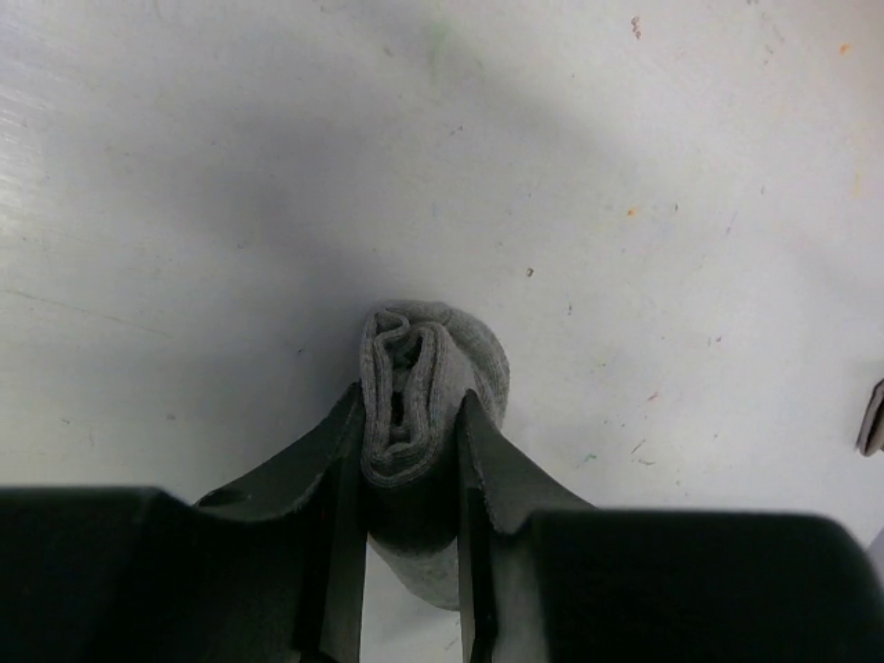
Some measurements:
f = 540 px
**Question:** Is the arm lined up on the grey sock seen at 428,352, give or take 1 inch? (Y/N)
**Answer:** Y

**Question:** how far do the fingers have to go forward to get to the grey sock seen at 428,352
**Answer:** Around 0.6 centimeters to go.

